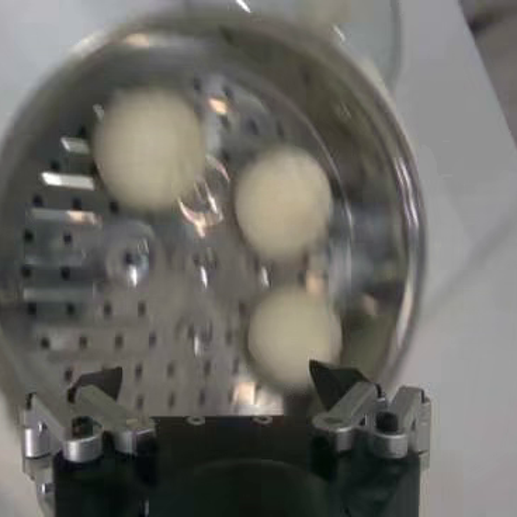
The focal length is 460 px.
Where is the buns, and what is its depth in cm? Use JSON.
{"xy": [148, 148], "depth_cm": 27.6}
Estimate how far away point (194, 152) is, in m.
0.291
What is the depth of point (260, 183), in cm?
32.2
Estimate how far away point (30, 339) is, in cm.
30.1
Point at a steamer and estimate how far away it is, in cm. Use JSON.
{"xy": [68, 283], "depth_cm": 30.8}
